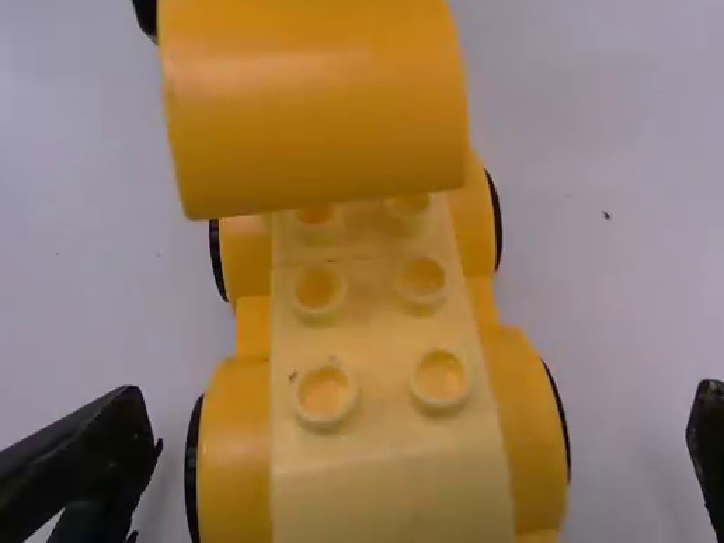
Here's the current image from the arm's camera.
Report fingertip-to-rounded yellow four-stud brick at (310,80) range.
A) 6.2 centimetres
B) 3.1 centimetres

A) 6.2 centimetres

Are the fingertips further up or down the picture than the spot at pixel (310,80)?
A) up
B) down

B) down

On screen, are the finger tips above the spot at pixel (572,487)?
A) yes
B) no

A) yes

